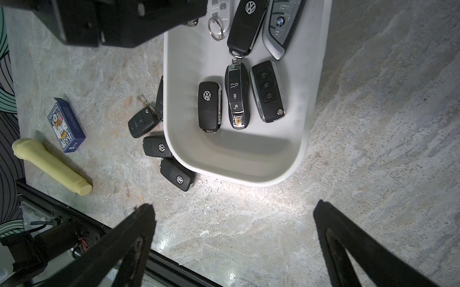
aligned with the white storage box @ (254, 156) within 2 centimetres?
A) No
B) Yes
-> A
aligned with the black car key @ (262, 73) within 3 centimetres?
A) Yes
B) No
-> B
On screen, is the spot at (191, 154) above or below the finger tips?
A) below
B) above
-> B
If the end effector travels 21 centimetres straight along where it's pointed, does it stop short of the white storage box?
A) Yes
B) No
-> B
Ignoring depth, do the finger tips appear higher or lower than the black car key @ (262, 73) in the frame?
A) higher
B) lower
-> B
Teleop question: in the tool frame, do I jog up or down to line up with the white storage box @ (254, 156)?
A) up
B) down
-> B
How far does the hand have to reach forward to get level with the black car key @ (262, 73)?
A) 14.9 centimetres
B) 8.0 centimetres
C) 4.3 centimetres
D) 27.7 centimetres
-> A
